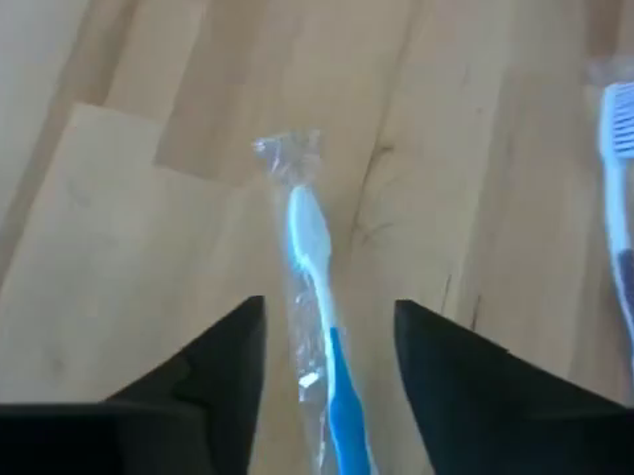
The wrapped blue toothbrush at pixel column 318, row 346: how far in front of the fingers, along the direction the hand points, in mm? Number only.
40
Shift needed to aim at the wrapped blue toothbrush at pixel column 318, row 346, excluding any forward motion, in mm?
0 to the left; 36 down
